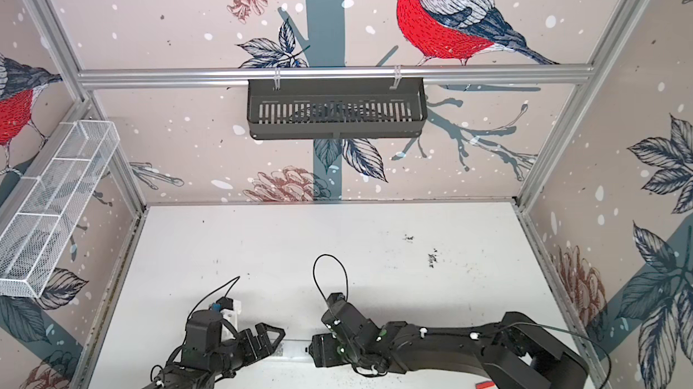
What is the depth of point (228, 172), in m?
1.214
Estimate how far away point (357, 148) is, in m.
1.166
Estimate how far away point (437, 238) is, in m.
1.156
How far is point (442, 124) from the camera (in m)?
1.099
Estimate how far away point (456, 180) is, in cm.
124.1
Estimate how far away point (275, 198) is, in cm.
129.0
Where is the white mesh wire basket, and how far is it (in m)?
(20, 262), 0.720 m
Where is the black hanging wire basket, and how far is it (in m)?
(278, 112), 0.970 m
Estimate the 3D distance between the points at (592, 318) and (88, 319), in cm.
125.3
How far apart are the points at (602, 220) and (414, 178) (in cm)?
49.1
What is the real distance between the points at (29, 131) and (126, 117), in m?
0.276
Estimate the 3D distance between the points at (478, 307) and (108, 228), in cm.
106.2
